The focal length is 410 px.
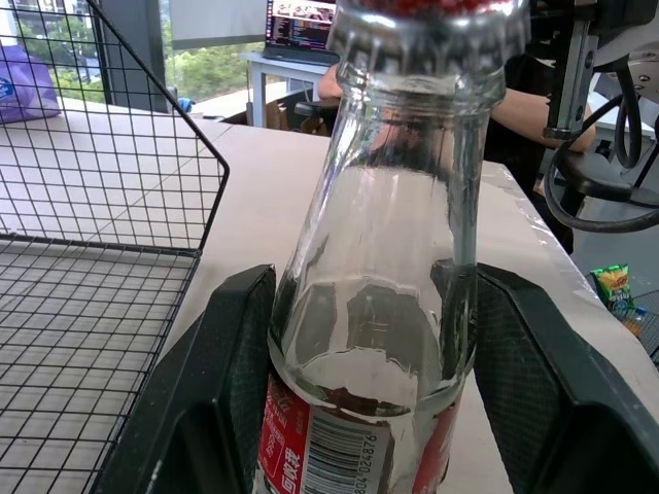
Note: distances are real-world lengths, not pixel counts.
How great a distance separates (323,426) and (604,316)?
0.309 metres

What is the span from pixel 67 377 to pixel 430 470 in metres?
0.183

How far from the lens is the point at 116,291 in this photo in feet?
0.809

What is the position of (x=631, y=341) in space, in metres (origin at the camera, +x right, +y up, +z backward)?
(0.214, -0.066, -0.286)

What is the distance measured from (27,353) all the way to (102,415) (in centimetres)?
6.2

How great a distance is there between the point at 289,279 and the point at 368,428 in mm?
34

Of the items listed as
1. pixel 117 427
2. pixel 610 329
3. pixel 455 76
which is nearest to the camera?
pixel 455 76

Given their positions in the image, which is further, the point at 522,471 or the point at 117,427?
the point at 117,427

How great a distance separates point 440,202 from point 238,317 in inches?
1.69

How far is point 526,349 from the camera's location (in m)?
0.066

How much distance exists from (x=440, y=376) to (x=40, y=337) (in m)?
0.221

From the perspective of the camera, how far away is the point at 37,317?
0.224 meters

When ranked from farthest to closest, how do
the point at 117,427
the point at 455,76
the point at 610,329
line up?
the point at 610,329 → the point at 117,427 → the point at 455,76

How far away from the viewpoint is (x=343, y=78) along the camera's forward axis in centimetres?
7.5

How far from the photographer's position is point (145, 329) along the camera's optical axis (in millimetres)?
224

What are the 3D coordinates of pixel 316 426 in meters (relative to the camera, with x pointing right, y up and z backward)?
(-0.003, -0.036, -0.083)

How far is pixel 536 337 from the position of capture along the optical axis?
0.214ft

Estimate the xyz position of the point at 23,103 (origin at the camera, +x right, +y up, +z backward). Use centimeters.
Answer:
(-36.1, 17.2, -47.3)

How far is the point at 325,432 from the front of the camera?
0.270 ft

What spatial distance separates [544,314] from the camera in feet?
0.231

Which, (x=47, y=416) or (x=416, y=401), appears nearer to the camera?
(x=416, y=401)

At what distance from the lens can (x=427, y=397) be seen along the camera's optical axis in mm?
81

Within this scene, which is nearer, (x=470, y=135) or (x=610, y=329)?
(x=470, y=135)
